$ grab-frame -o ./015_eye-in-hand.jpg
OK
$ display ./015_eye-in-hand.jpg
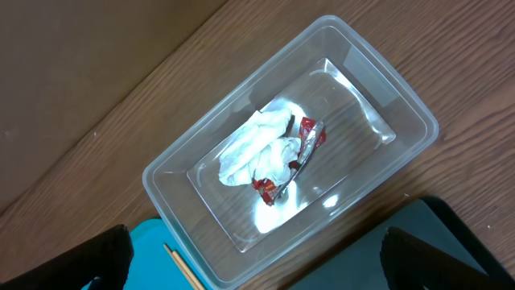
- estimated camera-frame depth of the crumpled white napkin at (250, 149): 0.374 m.
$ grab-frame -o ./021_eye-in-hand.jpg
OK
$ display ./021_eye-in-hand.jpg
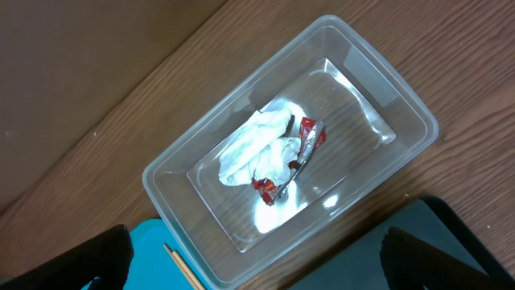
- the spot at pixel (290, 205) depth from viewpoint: 0.394 m.
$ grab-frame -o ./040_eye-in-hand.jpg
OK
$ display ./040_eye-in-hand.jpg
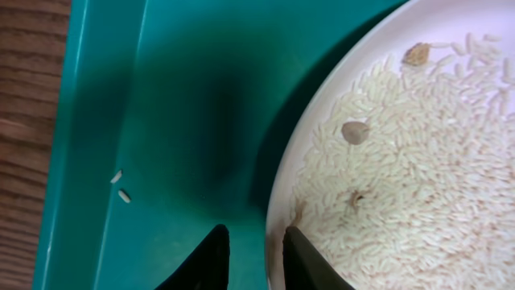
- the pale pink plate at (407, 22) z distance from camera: 0.089 m.
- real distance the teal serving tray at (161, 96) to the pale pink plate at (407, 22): 0.094 m.
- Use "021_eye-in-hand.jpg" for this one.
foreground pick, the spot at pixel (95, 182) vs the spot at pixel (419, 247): The spot at pixel (419, 247).
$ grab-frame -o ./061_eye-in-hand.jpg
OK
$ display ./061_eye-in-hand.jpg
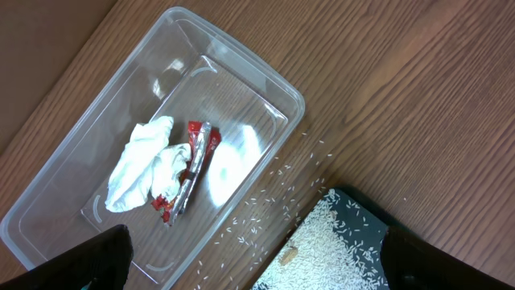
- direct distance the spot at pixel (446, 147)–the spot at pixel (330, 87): 0.165 m.
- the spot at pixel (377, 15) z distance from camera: 0.351 m.
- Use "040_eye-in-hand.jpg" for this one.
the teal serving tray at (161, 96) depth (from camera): 0.103 m.
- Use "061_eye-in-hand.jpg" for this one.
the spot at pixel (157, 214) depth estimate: 0.363 m.
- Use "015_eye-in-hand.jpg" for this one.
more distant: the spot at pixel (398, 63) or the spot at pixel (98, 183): The spot at pixel (98, 183).
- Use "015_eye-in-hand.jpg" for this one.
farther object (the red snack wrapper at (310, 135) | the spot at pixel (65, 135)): The spot at pixel (65, 135).
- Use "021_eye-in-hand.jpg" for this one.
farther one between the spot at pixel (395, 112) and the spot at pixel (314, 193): The spot at pixel (314, 193).
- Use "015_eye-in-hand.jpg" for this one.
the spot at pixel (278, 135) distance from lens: 0.370 m.
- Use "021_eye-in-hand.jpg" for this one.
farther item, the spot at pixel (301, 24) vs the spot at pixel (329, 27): The spot at pixel (301, 24).
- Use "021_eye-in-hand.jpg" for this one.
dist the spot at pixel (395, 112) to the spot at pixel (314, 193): 0.156 m.
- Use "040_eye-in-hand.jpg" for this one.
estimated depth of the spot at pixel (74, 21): 0.084 m.
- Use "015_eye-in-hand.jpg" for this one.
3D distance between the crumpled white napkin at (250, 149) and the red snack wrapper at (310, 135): 0.087 m.
